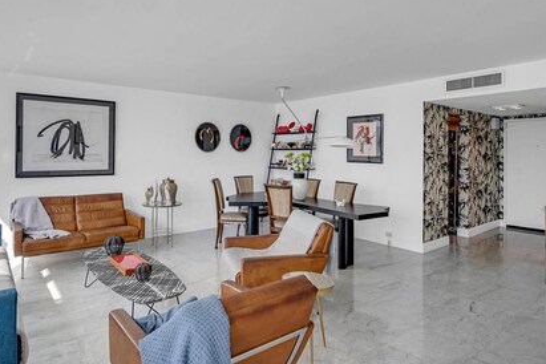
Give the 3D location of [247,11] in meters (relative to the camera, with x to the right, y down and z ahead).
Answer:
(-0.20, -1.29, 2.63)

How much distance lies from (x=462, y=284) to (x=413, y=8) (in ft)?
9.90

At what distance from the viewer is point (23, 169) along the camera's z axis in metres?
4.47

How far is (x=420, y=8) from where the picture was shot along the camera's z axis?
8.85 ft

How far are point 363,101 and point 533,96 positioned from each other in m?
2.15

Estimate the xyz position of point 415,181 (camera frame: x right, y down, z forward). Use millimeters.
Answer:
(2020, -36, 5569)

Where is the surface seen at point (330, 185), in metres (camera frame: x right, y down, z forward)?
(0.98, 0.03, 6.72)

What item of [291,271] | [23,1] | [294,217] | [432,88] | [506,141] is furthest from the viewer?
[506,141]

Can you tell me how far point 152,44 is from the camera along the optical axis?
3327 millimetres

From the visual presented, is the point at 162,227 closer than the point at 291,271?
No

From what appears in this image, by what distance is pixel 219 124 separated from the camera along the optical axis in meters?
6.72

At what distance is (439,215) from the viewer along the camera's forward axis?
5.93 meters

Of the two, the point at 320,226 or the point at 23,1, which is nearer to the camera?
the point at 23,1

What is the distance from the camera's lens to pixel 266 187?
494 centimetres

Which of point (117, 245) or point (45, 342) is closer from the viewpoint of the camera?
point (45, 342)

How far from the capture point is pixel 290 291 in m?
1.70

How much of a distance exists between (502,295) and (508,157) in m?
4.43

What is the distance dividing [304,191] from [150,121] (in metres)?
2.75

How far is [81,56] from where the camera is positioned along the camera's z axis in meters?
3.65

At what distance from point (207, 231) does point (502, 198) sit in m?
5.72

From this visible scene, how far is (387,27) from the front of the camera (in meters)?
3.07

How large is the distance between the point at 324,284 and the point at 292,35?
2.12m

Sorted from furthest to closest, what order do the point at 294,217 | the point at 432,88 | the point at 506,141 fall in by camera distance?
the point at 506,141 > the point at 432,88 > the point at 294,217
